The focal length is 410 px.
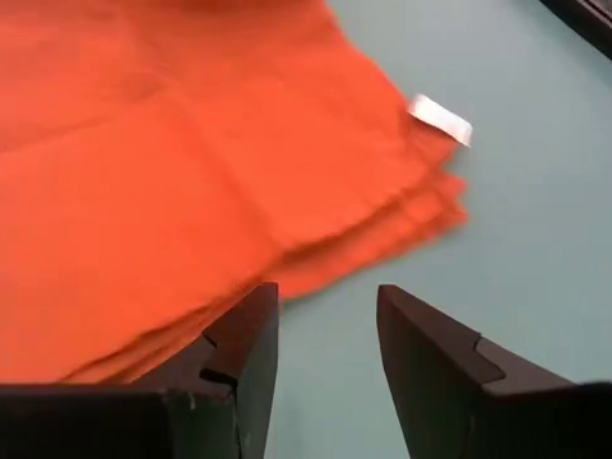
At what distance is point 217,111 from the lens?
220 millimetres

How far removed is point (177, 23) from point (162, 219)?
0.417 feet

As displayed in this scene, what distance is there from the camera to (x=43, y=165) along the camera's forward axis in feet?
0.61

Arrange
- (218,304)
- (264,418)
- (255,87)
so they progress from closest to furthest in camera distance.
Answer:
(264,418)
(218,304)
(255,87)

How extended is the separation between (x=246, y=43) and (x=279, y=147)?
0.252ft

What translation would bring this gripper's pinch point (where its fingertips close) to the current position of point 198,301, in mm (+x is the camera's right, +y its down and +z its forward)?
(-51, 11, 59)

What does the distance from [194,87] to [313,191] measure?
9.0cm

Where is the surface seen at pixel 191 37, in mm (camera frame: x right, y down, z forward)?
(-66, -111, 237)

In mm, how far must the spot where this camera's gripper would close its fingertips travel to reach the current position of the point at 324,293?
81

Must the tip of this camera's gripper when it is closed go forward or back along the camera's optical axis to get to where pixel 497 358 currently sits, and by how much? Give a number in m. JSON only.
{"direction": "back", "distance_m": 0.043}

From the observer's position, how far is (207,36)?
0.24m

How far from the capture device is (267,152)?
213mm

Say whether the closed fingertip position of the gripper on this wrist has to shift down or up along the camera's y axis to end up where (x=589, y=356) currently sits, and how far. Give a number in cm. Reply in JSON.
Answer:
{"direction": "down", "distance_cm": 4.2}

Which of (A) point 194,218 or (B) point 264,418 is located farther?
(A) point 194,218

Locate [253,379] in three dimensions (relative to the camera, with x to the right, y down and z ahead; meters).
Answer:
(-0.009, 0.025, 0.070)

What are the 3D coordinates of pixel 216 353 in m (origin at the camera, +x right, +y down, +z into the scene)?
(-0.015, 0.020, 0.067)

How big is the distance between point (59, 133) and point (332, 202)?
0.14 metres

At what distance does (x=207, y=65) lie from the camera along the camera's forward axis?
0.763 ft

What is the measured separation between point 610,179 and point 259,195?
8.72 inches

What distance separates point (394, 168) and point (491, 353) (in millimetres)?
164

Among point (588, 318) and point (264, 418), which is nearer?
point (264, 418)

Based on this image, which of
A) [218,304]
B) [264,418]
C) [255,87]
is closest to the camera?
[264,418]

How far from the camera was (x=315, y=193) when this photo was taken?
0.20 meters

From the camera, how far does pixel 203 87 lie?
0.739ft

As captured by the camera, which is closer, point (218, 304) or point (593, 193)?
point (218, 304)

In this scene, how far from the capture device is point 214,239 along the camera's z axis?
0.19m

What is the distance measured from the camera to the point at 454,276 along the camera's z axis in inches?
8.10
